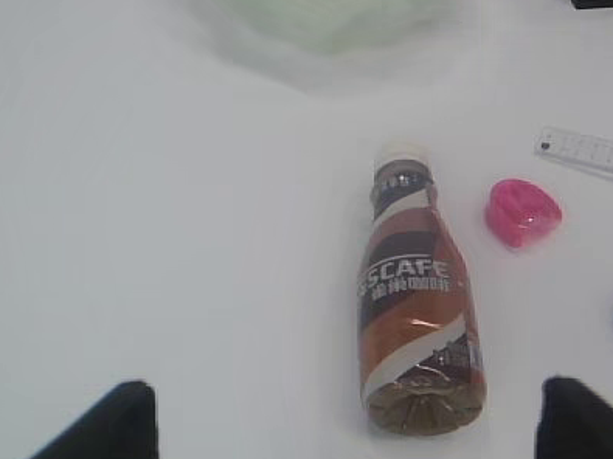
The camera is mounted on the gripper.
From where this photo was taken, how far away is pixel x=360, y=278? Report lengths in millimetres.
about 383mm
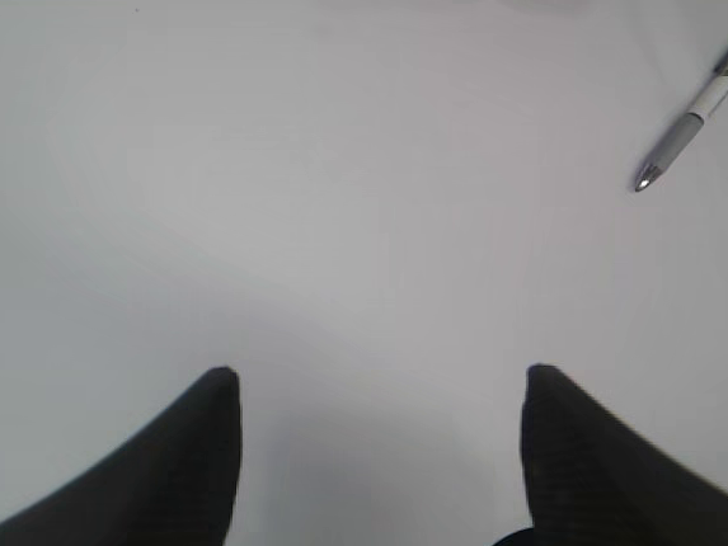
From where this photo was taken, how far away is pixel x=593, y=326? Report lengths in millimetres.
about 332mm
